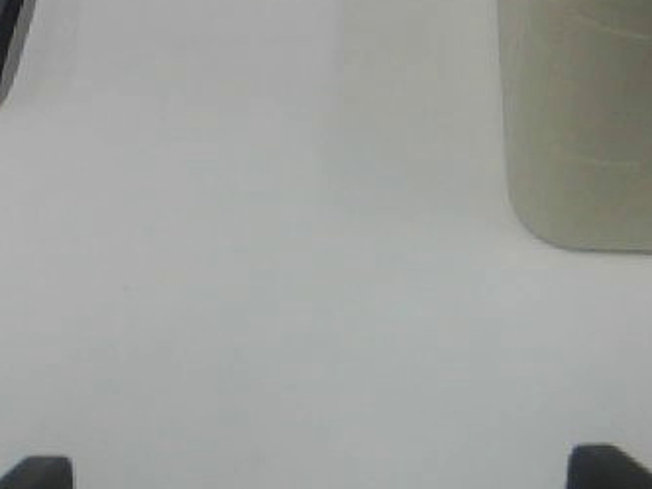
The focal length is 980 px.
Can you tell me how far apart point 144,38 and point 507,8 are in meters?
0.193

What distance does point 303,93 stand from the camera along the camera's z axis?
50.0cm

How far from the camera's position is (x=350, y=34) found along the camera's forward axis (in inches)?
20.67

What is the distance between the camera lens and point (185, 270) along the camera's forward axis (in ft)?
1.430

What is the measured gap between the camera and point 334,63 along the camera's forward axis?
51.2 centimetres

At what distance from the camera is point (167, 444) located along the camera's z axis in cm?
38.6

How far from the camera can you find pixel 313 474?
0.378 meters

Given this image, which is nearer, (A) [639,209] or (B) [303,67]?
(A) [639,209]

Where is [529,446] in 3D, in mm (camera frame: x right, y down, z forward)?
(79, 79, 384)

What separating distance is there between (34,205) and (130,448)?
0.449 ft

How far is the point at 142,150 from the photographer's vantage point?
47.8 centimetres

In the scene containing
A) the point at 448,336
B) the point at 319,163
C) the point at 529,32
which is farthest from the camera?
the point at 319,163

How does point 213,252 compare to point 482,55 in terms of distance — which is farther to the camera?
point 482,55

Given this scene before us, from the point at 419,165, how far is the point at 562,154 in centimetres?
9.7

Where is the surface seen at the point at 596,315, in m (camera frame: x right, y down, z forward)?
(0.114, 0.030, 0.418)

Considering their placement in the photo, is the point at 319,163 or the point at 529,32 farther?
the point at 319,163

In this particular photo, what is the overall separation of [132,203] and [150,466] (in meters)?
0.133

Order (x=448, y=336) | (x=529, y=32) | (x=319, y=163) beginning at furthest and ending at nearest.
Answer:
(x=319, y=163)
(x=448, y=336)
(x=529, y=32)

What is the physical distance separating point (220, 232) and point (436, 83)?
0.140m

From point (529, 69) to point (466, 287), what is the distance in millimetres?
101

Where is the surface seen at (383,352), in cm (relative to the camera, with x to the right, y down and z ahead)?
(2.4, 4.5, 41.0)

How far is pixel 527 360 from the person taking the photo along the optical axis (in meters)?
0.406

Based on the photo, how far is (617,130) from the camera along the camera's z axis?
365 millimetres
